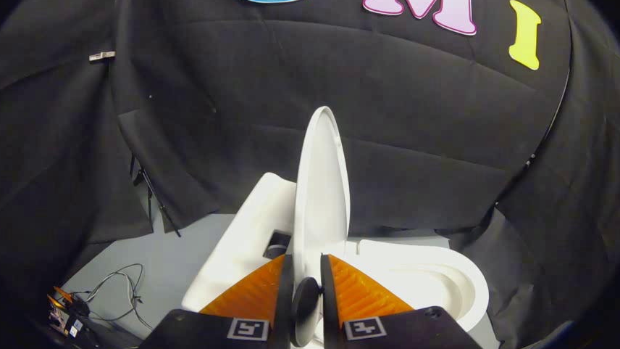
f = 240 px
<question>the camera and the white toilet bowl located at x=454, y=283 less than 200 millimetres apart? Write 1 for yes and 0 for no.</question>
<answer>0</answer>
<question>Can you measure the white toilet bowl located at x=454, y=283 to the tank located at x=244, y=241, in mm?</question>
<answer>Somewhere around 608 millimetres.</answer>
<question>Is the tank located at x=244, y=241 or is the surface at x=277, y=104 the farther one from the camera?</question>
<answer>I think the surface at x=277, y=104.</answer>
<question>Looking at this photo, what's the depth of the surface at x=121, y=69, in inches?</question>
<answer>22.7 inches, roughly.</answer>
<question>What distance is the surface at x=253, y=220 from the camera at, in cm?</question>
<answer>I'd estimate 39.3 centimetres.</answer>
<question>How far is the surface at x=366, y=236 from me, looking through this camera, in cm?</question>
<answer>104.9 centimetres from the camera.</answer>
